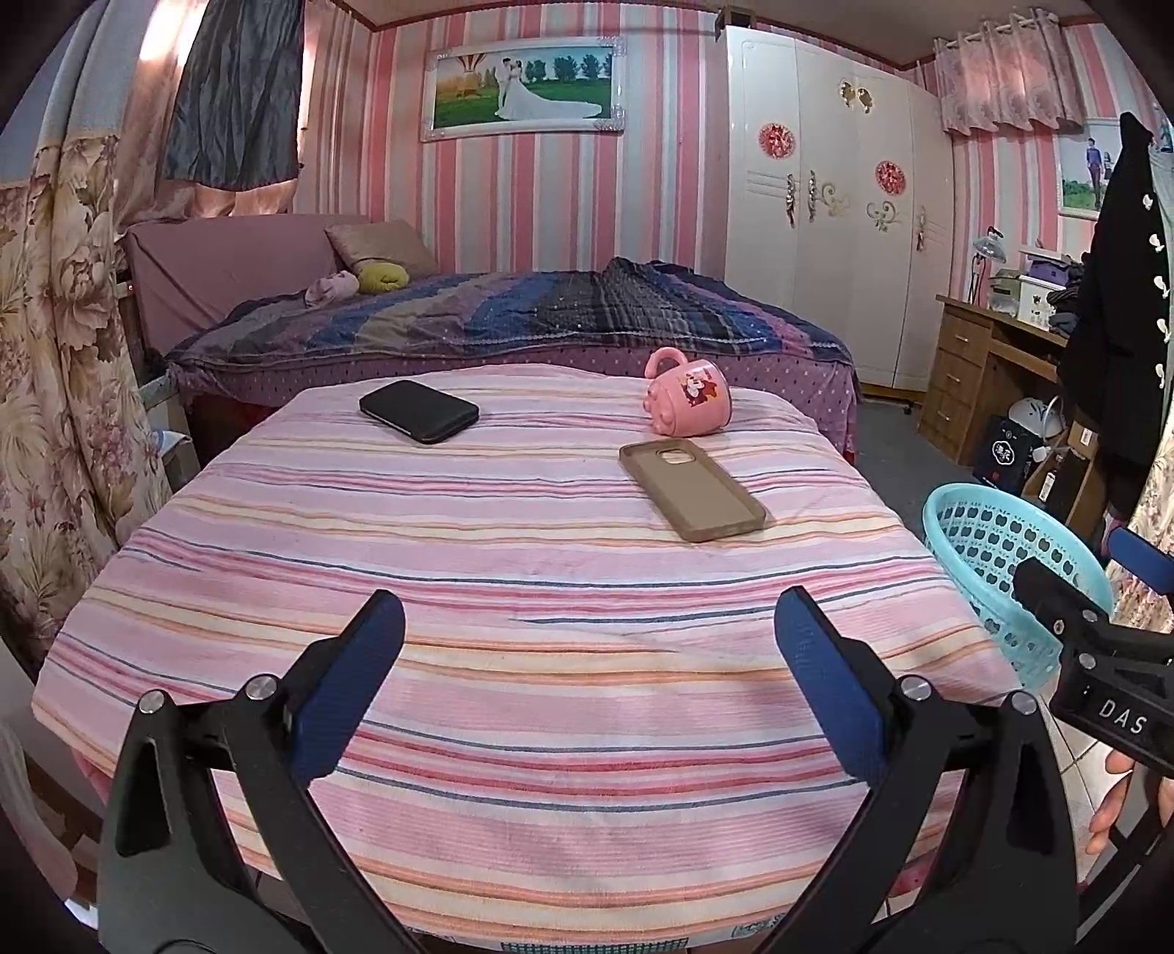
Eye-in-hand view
**Question:** Image-space vertical direction needed to move the pink striped cloth at pixel (588, 750) onto the pink mug: up or down?
**Answer:** up

**Question:** The pink mug doesn't move, so does the pink striped cloth at pixel (588, 750) have to travel farther from the camera or closer to the camera to get to it?
**Answer:** farther

**Question:** In the robot's view, is the pink mug wider than 4 centimetres?
**Answer:** yes

**Question:** In the image, going from the pink striped cloth at pixel (588, 750) to the brownish phone case at pixel (698, 498), is the direction up or down?
**Answer:** up

